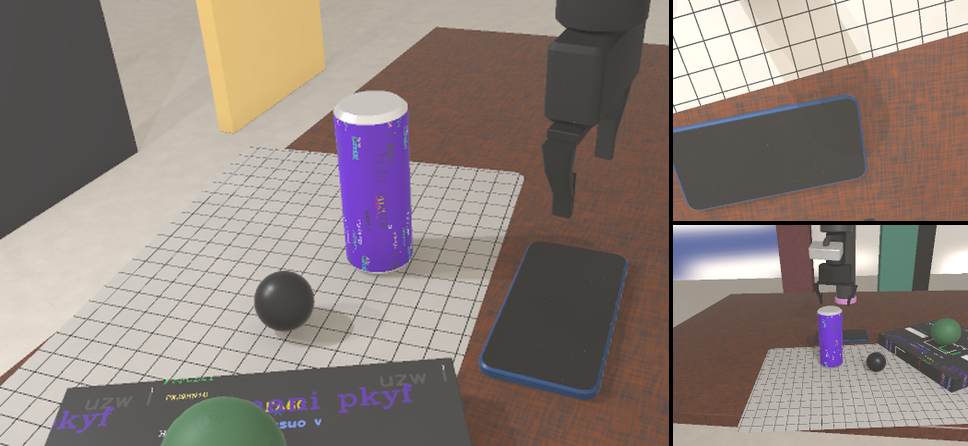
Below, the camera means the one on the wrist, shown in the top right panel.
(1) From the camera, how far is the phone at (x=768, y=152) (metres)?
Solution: 0.244 m
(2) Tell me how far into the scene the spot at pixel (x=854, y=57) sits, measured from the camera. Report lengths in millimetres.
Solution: 239 mm
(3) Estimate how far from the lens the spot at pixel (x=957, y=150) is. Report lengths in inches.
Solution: 10.8 in
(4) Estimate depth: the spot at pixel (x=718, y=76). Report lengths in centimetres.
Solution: 23.0 cm
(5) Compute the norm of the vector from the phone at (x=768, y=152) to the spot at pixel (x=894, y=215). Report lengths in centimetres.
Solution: 13.5 cm
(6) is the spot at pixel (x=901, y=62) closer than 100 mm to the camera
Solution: No
